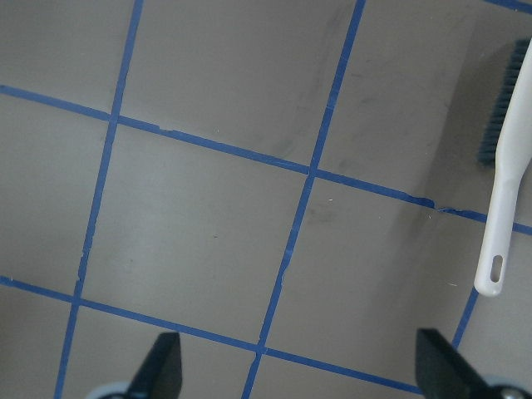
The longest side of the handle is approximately 122mm.
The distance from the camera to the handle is 390mm.
